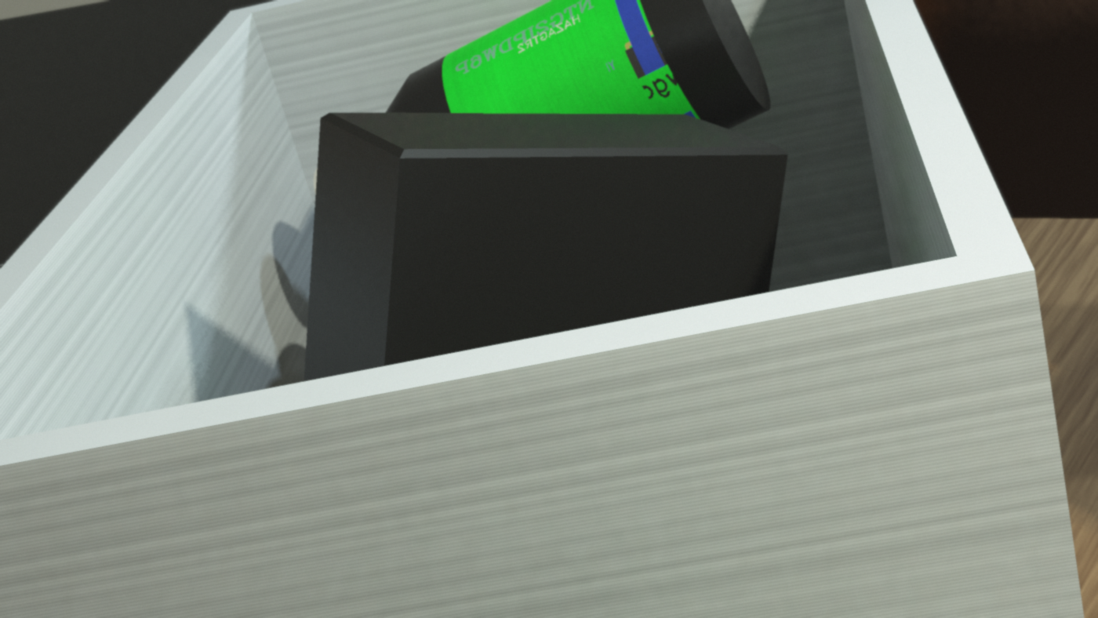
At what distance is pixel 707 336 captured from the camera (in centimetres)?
25.5

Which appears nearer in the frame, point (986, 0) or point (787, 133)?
point (787, 133)

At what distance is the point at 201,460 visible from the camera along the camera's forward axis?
0.27 meters

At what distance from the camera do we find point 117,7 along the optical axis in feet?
18.23

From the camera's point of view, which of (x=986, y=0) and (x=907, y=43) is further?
(x=986, y=0)

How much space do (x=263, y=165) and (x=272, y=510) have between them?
0.26 m

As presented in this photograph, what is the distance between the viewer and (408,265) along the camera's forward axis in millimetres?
340

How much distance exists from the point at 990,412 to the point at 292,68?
1.111 feet

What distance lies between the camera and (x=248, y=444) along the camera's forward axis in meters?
0.27

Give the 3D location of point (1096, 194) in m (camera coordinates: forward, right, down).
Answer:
(1.783, 0.568, -0.119)

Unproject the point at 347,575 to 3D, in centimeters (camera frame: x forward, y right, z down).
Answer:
(27.8, -3.3, 4.3)

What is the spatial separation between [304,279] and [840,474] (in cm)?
30.6

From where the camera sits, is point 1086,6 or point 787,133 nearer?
point 787,133

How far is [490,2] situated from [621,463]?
295 mm

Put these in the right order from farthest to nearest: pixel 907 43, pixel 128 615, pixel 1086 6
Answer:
pixel 1086 6 > pixel 907 43 > pixel 128 615

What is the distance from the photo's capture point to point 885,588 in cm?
27.1

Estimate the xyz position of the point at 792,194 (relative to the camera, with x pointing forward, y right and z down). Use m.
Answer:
(0.553, 0.078, -0.037)

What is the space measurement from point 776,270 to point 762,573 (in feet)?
0.99

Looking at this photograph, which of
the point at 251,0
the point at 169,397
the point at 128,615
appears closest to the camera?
the point at 128,615

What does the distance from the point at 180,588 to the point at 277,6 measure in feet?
0.97

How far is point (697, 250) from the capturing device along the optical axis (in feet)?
1.23

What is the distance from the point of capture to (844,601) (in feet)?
0.90

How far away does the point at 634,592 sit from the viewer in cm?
27.5
